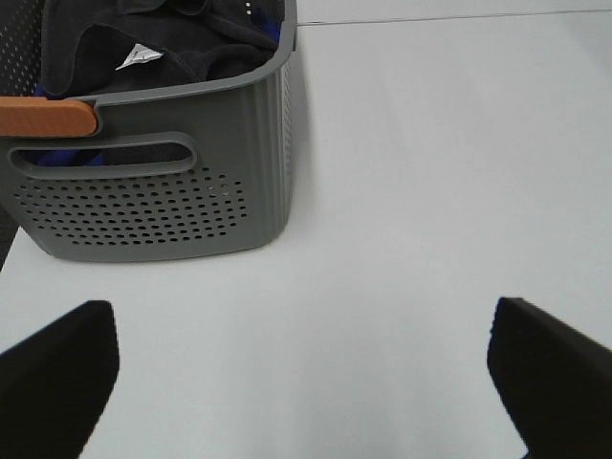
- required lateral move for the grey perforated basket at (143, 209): Left
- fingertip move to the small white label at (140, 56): Left by 138 mm; up by 49 mm; forward by 334 mm
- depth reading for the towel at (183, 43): 470 mm
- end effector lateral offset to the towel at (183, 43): Left by 114 mm
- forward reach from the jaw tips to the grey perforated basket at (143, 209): 241 mm
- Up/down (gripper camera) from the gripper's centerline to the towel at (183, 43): Up
